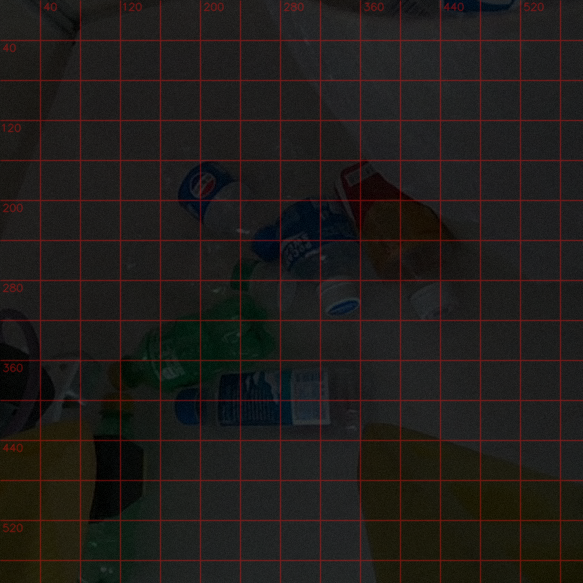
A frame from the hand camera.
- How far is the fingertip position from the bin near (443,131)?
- 12.3 centimetres
